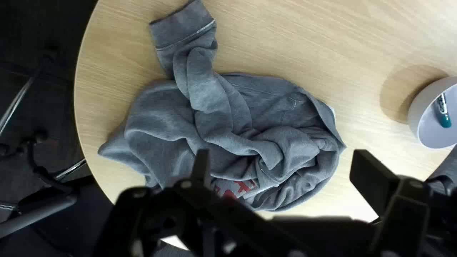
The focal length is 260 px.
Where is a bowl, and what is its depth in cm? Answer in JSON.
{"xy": [437, 136], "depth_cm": 62.3}
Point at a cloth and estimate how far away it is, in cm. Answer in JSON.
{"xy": [246, 116], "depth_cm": 52.9}
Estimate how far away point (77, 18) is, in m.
1.137
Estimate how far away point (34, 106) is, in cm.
129.4
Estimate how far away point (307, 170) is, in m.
0.568
